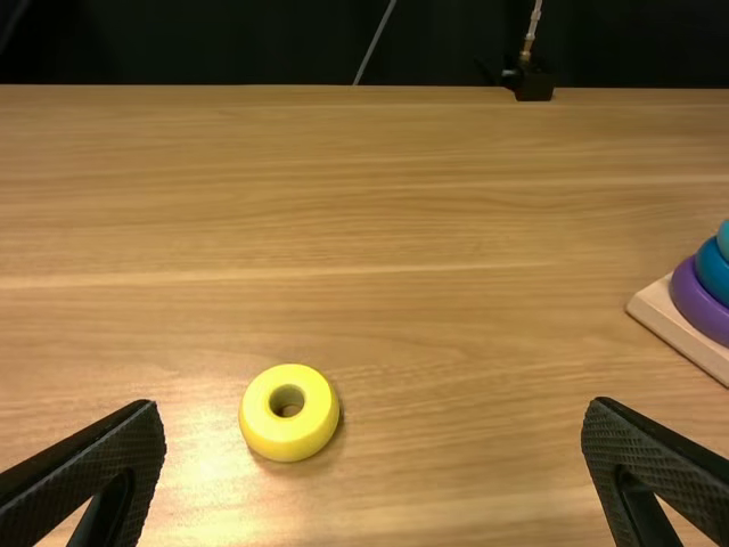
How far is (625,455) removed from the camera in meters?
0.069

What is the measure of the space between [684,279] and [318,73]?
1.653 feet

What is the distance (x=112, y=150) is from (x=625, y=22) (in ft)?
2.369

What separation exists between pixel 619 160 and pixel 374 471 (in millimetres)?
410

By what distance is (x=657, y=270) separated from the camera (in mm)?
327

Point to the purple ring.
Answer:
(694, 301)

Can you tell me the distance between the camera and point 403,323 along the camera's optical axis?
0.280m

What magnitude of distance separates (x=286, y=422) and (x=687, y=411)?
214mm

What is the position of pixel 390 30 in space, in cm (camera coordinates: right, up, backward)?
(3.0, 33.0, -60.6)

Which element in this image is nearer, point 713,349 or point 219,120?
point 713,349

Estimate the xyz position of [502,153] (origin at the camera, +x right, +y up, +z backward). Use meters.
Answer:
(0.137, 0.121, -0.454)

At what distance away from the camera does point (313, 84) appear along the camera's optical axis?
61.4 centimetres

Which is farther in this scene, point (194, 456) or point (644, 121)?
point (644, 121)

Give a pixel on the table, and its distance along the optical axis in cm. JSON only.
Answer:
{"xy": [399, 228], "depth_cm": 35.3}

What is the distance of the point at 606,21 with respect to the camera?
65.9cm

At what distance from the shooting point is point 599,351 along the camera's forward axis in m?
0.269

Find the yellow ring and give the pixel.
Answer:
[263, 427]

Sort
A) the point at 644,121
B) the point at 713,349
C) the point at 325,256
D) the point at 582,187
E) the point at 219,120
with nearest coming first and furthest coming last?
the point at 713,349
the point at 325,256
the point at 582,187
the point at 219,120
the point at 644,121

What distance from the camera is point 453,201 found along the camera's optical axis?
15.12 inches

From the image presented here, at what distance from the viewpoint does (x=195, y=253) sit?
0.321 meters
